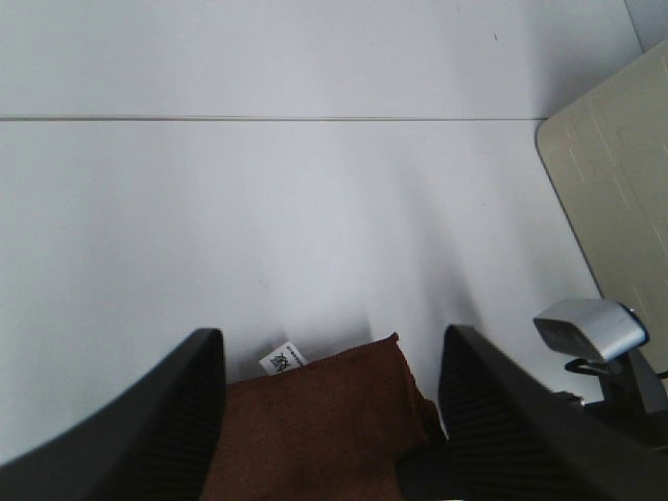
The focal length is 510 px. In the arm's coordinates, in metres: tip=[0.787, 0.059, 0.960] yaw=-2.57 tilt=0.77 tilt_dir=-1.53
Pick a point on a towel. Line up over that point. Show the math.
Towel: pixel (314, 428)
Going straight down, the gripper lands at: (157, 370)
Offset right in the image ≈ 0.087 m
Offset up in the image ≈ -0.033 m
Image right, in the arm's axes = (cos(yaw), sin(yaw)) = (cos(-2.57), sin(-2.57)) = (-0.841, -0.541)
Image up, in the arm's axes = (-sin(yaw), cos(yaw)) = (0.541, -0.841)
Move = offset right × image right + offset up × image up = 0.087 × (-0.841, -0.541) + (-0.033) × (0.541, -0.841) = (-0.091, -0.019) m
New position = tip + move = (0.787, 0.059) + (-0.091, -0.019) = (0.696, 0.040) m
Distance to move = √((-0.091)² + (-0.019)²) = 0.093 m
Lined up already (within 0.02 m)? 0.093 ≥ 0.02, so no
